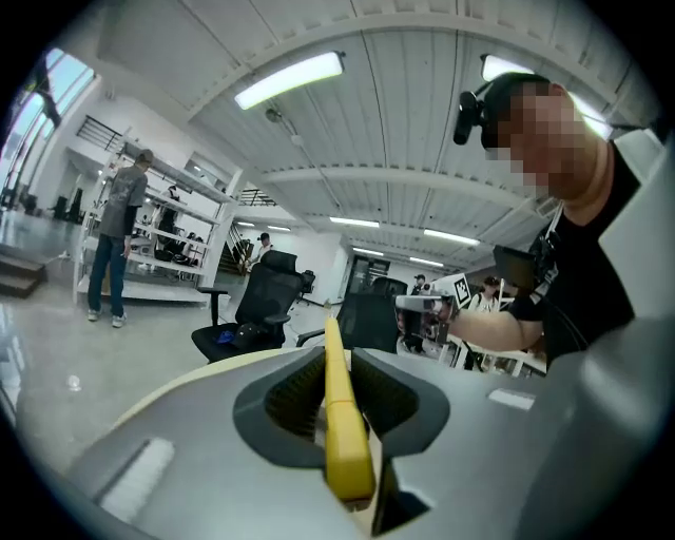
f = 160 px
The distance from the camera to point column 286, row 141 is 2.04m.
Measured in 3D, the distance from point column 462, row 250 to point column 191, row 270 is 6.37m.
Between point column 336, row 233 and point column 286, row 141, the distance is 3.62m.
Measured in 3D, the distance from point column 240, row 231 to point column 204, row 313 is 6.01m.
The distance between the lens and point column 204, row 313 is 1.99m.
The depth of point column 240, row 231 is 6.83m.
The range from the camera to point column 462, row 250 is 4.05m.
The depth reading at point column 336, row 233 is 5.49m.
